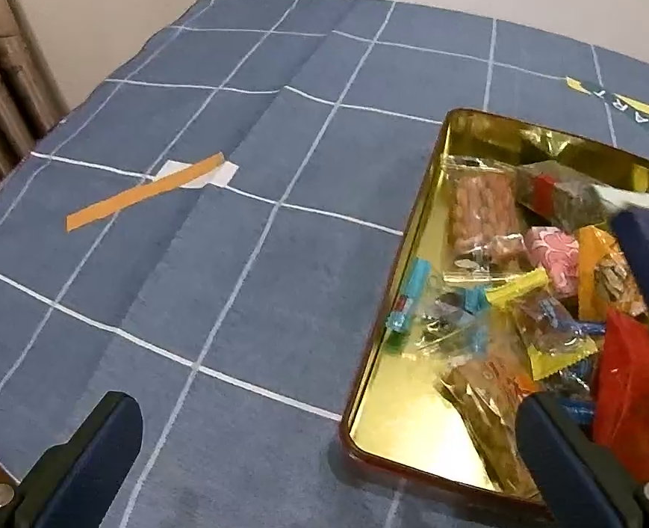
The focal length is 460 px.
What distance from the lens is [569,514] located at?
7.4 centimetres

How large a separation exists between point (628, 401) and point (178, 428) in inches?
9.24

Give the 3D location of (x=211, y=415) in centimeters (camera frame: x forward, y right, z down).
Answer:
(23.4, -6.1, 8.1)

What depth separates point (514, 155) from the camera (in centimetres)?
30.2

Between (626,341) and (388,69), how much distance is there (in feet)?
1.080

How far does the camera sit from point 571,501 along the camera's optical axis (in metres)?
0.074

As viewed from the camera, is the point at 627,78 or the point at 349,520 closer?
the point at 349,520

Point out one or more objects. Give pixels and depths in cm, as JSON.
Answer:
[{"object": "red packet", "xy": [630, 401], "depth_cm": 18.5}, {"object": "blue checked cloth", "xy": [219, 280], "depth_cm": 28.4}, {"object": "tin", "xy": [405, 303], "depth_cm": 24.2}]

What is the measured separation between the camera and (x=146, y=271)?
11.57 inches

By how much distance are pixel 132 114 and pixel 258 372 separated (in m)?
0.300

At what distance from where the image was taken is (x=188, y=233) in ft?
0.986

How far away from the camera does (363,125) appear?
1.201 ft

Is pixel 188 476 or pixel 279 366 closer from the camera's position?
pixel 188 476

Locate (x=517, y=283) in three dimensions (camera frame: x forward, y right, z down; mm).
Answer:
(245, 109, 11)

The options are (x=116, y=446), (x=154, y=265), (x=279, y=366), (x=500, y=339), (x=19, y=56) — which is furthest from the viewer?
(x=19, y=56)

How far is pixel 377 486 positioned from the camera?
0.207 m

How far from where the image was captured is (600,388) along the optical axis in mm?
200

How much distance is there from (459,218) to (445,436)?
0.132 meters
